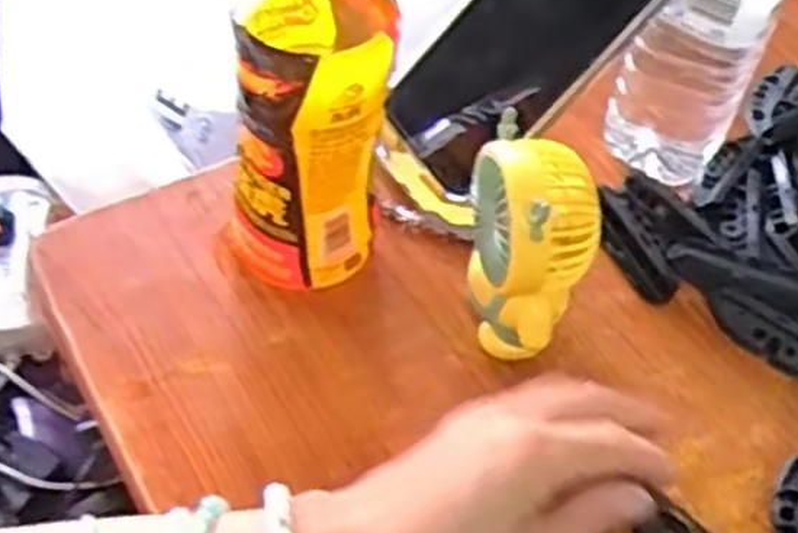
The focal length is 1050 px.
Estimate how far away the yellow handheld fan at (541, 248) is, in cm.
46.8
